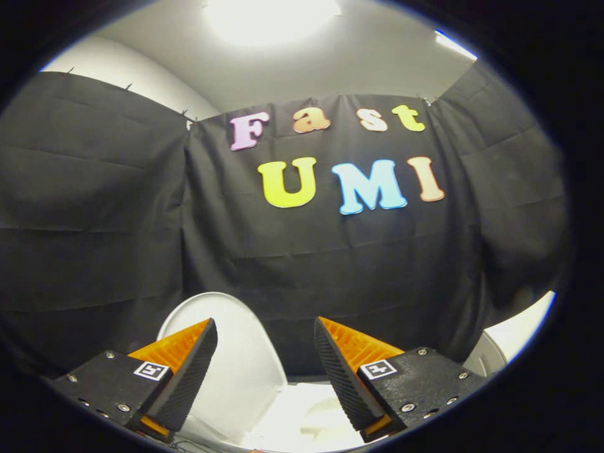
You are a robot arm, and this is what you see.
Seen from the camera, point (190, 178) lies at a depth of 46.8 inches.
Seen from the camera, of point (133, 192) and point (214, 128) the further one is point (214, 128).
Point (210, 126) is at a depth of 51.6 inches.
Point (98, 252) is at a depth of 21.3 inches.
Of point (116, 316) and point (426, 307), the one with the larger depth is point (426, 307).
